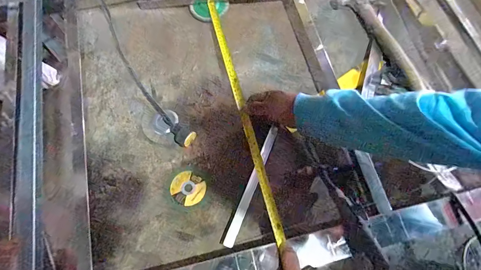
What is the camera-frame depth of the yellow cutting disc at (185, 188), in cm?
55.5
